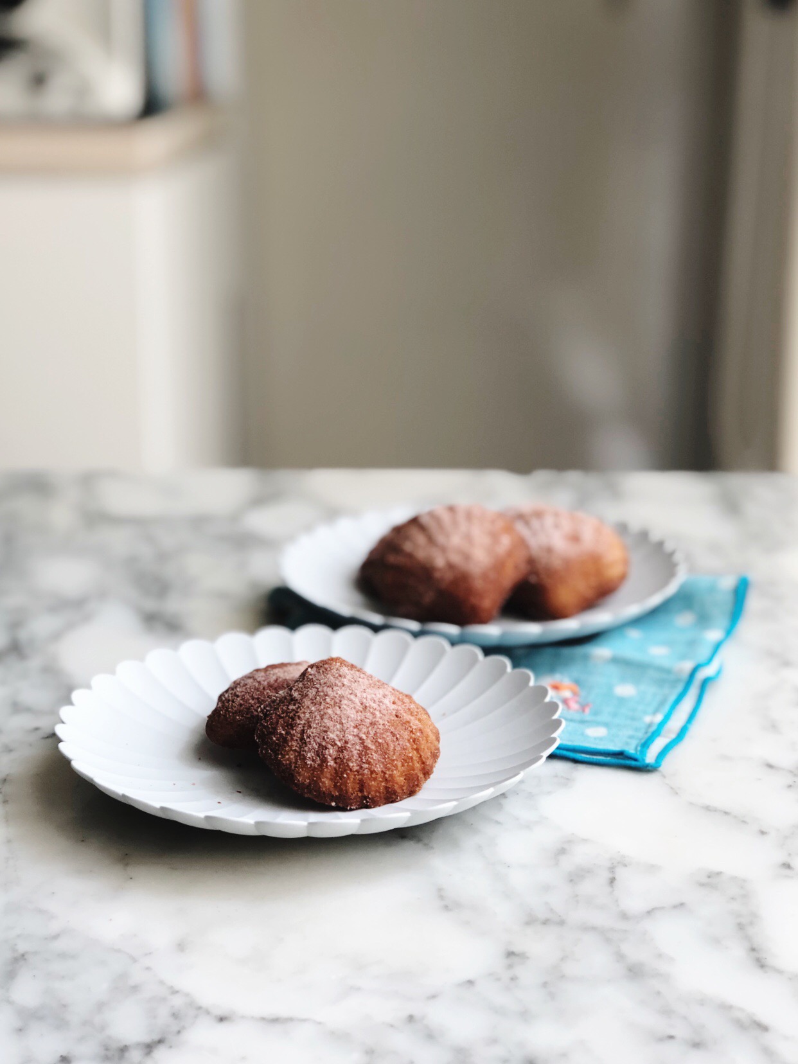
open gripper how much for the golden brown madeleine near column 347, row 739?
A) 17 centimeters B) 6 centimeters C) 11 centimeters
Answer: B) 6 centimeters
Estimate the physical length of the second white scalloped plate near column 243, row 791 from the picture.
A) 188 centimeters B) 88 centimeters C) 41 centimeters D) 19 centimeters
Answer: D) 19 centimeters
